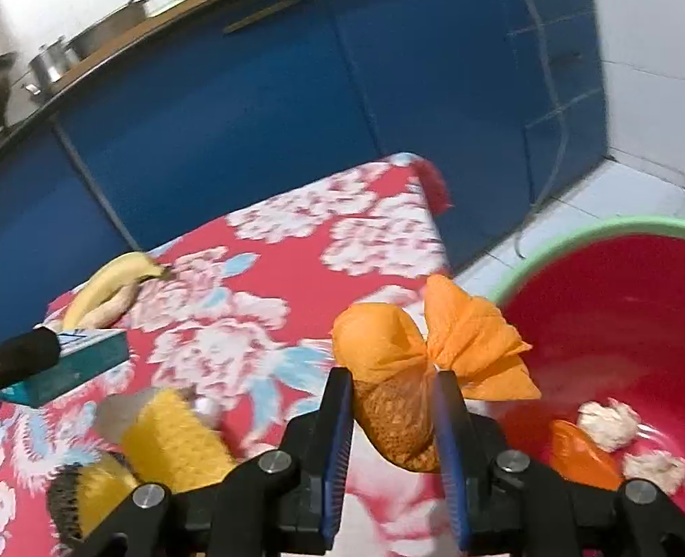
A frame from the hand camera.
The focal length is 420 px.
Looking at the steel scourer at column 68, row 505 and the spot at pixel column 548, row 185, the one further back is the spot at pixel column 548, row 185.
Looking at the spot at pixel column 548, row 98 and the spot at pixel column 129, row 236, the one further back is the spot at pixel column 548, row 98.
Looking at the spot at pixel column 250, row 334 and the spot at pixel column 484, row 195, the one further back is the spot at pixel column 484, row 195.
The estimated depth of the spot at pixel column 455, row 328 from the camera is 5.4 in.
